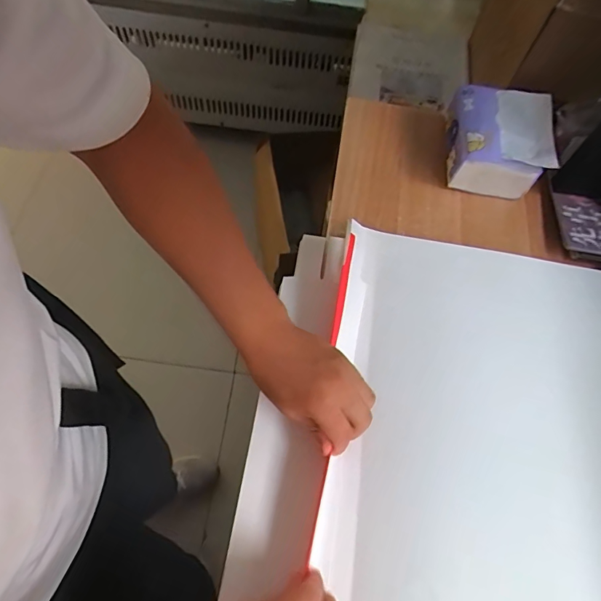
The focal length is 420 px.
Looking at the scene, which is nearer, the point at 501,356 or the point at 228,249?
the point at 228,249

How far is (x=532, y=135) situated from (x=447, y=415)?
0.373 m

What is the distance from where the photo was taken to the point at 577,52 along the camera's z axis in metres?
0.531

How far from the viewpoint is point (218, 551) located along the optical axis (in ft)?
3.569

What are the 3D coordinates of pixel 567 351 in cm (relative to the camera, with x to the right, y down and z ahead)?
(32.1, 6.2, 50.9)

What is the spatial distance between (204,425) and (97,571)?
17.39 inches

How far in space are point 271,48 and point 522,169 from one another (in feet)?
3.095

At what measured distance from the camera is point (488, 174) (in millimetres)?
518

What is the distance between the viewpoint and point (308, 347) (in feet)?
1.157

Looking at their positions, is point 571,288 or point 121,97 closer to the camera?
point 121,97

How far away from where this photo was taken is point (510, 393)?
0.545 meters

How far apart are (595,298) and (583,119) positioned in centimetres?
25.1

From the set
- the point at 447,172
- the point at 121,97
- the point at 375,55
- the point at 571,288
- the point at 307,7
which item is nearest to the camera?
the point at 121,97

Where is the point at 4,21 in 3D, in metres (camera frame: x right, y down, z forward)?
(-0.139, -0.131, 0.199)

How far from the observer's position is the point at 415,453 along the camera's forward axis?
0.584m

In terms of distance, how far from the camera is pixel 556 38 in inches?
20.41

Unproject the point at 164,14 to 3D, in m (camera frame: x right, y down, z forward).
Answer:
(-0.379, -0.797, 1.182)

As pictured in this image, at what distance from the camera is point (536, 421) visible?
535mm

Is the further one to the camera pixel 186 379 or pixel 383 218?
pixel 186 379

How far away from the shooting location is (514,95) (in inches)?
21.53

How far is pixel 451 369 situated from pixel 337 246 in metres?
0.234

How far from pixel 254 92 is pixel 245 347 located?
124.8 centimetres

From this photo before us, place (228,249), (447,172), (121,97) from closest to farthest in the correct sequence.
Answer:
1. (121,97)
2. (228,249)
3. (447,172)
